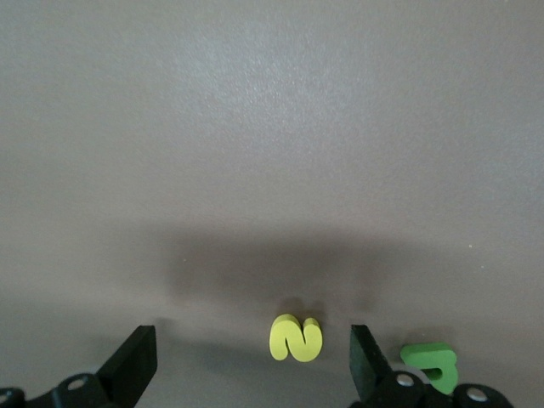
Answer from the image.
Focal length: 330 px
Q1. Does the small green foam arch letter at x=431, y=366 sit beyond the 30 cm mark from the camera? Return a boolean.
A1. false

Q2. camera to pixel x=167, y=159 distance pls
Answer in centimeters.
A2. Around 15 cm.

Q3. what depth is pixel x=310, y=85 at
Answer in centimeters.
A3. 15 cm, roughly.

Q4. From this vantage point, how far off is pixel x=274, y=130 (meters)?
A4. It's roughly 0.15 m from the lens.

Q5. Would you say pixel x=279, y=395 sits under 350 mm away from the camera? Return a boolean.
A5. true

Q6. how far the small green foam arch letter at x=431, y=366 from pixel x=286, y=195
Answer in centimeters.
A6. Around 11 cm.

